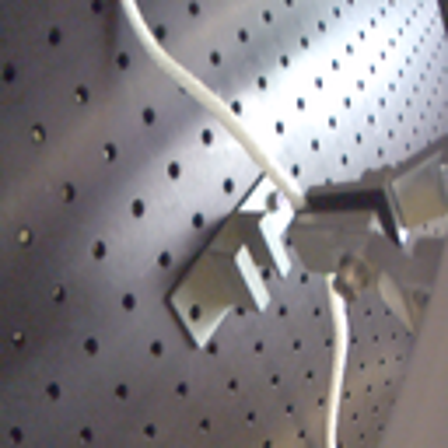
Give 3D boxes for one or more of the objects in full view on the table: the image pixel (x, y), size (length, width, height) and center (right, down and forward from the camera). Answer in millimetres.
- silver metal bracket: [225, 274], [85, 33, 29], [13, 14, 200] mm

